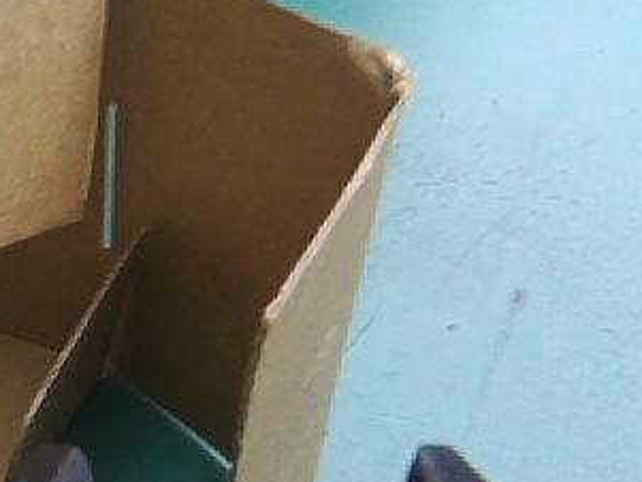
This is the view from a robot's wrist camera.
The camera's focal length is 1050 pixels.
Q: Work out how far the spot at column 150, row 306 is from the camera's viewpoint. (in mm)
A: Estimated at 376mm.
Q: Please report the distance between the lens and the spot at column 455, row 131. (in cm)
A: The spot at column 455, row 131 sits about 55.0cm away.
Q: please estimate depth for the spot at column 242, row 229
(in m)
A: Roughly 0.331m from the viewpoint.
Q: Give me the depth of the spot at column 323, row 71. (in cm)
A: Depth: 28.3cm.
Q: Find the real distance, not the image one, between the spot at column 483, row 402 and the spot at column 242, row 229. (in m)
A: Around 0.145m.
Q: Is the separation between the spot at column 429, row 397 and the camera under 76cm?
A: yes
